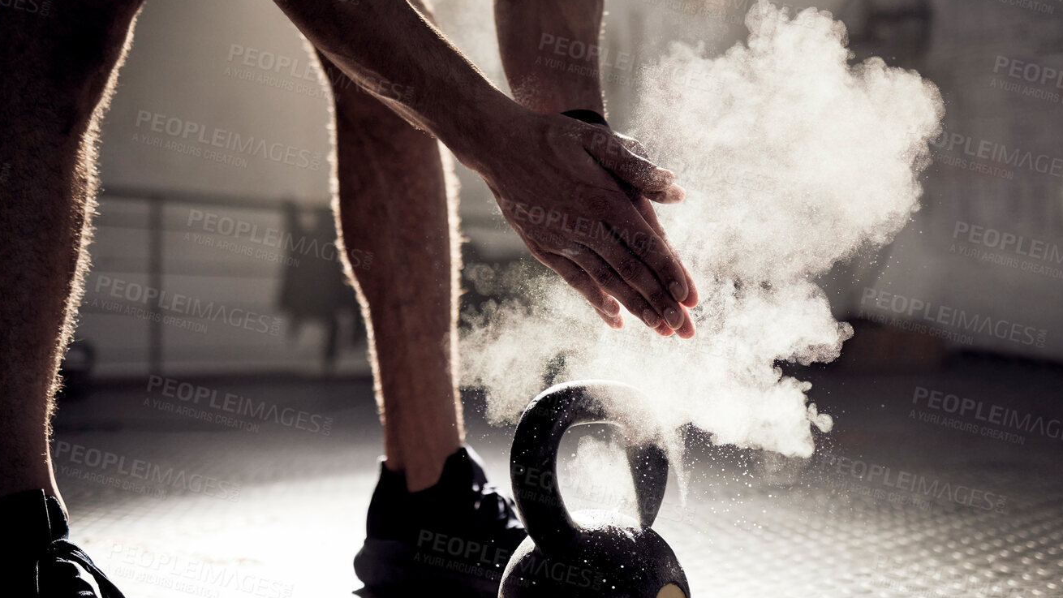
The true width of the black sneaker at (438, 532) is twelve centimetres.
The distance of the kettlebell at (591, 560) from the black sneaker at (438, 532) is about thirty-two centimetres.
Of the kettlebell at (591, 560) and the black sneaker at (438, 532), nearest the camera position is the kettlebell.
